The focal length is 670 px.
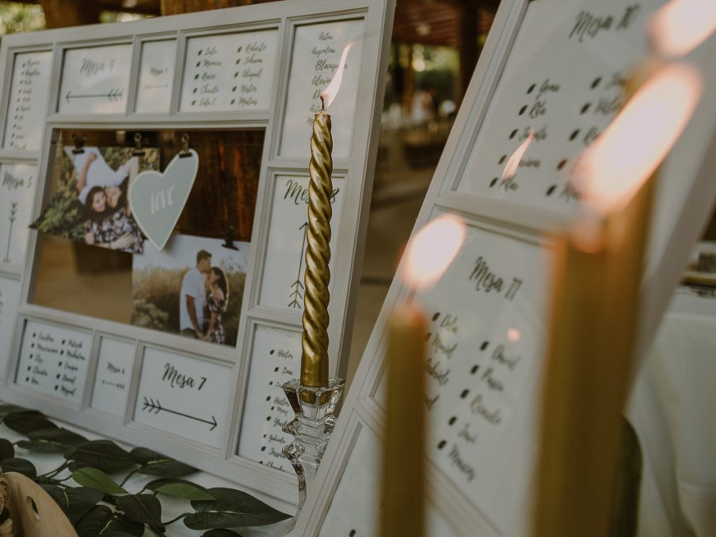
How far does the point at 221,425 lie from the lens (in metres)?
0.99

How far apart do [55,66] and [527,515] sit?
4.38 feet

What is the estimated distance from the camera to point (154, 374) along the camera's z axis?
1082mm

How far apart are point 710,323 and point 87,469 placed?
1089 mm

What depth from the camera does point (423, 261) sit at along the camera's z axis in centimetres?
31

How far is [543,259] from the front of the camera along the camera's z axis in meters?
0.44

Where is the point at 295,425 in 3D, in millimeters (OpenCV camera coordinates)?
(-70, 177, 760)

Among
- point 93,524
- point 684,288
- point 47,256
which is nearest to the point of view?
point 93,524

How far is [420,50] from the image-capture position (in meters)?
21.6

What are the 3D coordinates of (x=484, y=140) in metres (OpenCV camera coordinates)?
(0.11, -0.11, 0.59)

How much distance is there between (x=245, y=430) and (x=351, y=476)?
1.20 feet

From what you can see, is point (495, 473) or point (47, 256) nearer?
point (495, 473)

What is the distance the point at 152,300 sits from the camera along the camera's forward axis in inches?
44.8

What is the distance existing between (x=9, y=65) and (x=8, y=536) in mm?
1045

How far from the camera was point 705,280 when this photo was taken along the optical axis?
145 centimetres

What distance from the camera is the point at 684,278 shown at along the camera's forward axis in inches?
58.9

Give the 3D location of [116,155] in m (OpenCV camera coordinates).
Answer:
(-0.43, -0.20, 1.19)

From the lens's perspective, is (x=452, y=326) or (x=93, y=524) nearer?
(x=452, y=326)

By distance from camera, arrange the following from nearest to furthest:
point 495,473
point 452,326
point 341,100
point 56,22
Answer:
point 495,473
point 452,326
point 341,100
point 56,22

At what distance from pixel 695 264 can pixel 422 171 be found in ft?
31.6

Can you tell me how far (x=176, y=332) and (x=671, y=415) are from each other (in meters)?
0.97

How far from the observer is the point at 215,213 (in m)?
1.11

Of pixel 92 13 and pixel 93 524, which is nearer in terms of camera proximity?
pixel 93 524
